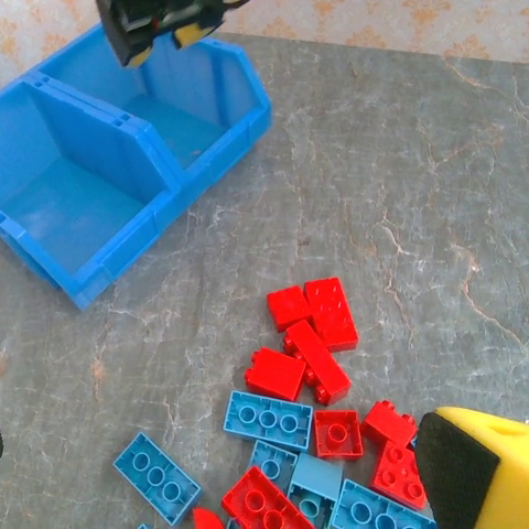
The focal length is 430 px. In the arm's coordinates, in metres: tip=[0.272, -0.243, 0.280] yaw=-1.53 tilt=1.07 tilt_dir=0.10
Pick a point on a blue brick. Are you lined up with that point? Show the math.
Blue brick: pixel (155, 476)
Going straight down, the gripper lands at: (257, 527)
Offset right in the image: about -0.074 m
Offset up in the image: about 0.034 m
Image right, in the arm's axes = (cos(yaw), sin(yaw)) = (cos(-1.53), sin(-1.53)) = (0.041, -0.999)
Image up, in the arm's axes = (-sin(yaw), cos(yaw)) = (0.999, 0.041)
Move = offset right * image right + offset up * image up = -0.074 * (0.041, -0.999) + 0.034 * (0.999, 0.041) = (0.031, 0.075) m
Goal = tip + move = (0.272, -0.243) + (0.031, 0.075) = (0.303, -0.168) m
Length of the move = sqrt(0.031^2 + 0.075^2) = 0.081 m
Lined up (within 0.02 m)? 0.081 >= 0.02, so no
